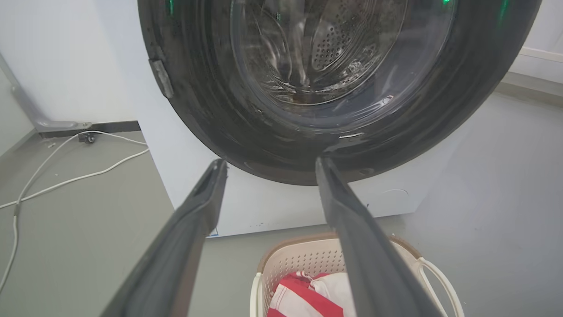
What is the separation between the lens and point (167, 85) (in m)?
0.275

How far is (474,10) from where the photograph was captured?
0.284 meters

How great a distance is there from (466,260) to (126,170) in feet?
3.565

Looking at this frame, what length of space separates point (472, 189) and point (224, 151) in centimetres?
82.4

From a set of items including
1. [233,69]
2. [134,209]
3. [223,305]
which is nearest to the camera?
[233,69]

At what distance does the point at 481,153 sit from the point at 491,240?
16.82 inches

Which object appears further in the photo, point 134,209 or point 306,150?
point 134,209

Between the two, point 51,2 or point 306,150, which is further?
point 51,2

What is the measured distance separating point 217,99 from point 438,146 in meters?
0.460

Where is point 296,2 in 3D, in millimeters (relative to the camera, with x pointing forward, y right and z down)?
(312, 22, -221)

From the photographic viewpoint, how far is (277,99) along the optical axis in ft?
1.234

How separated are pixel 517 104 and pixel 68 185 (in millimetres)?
2123

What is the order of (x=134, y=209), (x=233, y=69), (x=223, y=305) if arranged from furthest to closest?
(x=134, y=209) > (x=223, y=305) > (x=233, y=69)

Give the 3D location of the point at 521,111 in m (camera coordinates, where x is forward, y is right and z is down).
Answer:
(1.148, 1.261, -0.243)

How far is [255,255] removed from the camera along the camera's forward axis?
0.571 metres

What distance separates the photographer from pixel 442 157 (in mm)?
512

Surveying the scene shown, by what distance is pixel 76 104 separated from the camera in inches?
35.48

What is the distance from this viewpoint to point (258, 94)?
0.350 m

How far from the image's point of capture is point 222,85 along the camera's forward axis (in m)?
0.308

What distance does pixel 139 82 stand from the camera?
30.1 cm

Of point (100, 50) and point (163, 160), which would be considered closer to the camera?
point (163, 160)

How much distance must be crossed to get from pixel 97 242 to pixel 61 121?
0.685 metres

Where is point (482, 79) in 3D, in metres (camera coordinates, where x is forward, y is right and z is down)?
(0.334, 0.304, -0.119)
